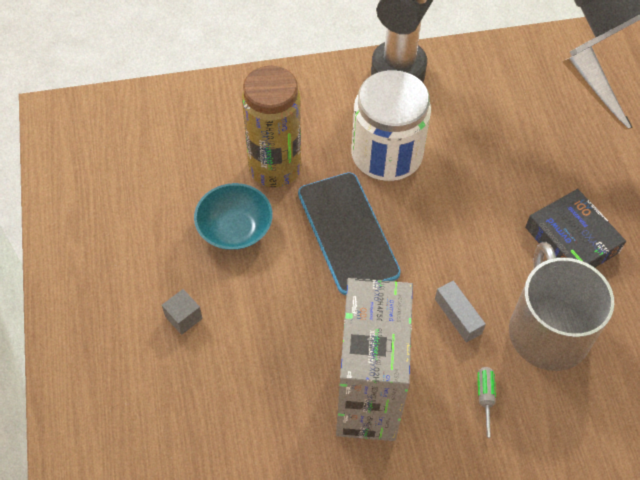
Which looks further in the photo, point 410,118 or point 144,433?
point 410,118

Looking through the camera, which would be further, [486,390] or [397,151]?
[397,151]

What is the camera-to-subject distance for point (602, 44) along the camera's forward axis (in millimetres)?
1191

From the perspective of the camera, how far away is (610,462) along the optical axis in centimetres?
90.0

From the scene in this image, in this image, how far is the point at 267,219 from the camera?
1021 millimetres

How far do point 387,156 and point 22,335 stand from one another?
0.712m

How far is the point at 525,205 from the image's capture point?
105.8 centimetres

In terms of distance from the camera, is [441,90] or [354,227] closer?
[354,227]

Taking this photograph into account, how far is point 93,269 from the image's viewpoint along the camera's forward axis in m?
1.008

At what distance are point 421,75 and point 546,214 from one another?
0.797 ft

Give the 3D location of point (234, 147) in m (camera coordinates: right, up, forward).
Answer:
(-0.104, 0.112, 1.098)

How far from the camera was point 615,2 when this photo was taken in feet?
3.159

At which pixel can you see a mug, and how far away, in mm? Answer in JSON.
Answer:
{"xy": [562, 307], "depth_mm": 985}

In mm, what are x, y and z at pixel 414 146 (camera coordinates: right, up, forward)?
(107, 106, 1024)

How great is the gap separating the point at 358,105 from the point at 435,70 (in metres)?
0.203

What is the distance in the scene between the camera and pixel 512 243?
40.59 inches

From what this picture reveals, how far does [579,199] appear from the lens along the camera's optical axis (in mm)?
1030

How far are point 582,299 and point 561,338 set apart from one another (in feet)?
0.311
